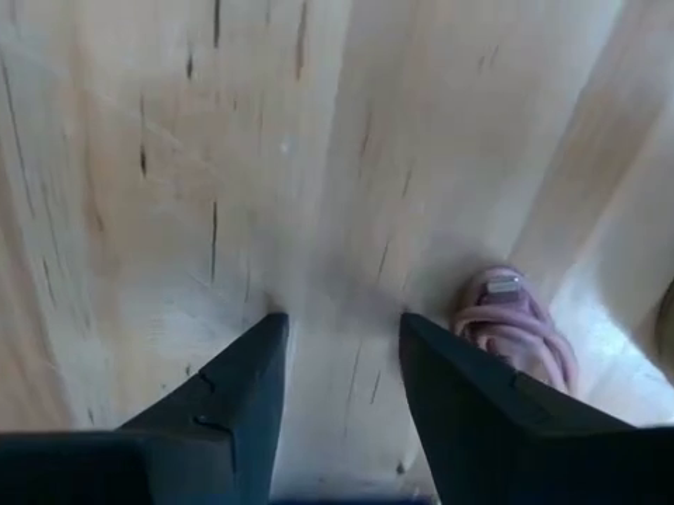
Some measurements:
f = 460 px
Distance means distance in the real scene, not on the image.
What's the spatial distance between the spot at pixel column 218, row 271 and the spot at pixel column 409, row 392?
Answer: 4.8 centimetres
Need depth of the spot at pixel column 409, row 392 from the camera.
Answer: 9.8 centimetres
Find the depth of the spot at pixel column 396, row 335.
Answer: 10.7 centimetres
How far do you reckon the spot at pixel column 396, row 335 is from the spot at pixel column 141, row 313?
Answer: 5.7 centimetres
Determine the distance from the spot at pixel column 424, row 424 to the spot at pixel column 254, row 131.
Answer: 6.4 centimetres
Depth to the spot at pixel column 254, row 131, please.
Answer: 7.1 centimetres
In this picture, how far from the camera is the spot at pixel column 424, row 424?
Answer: 9.0 centimetres
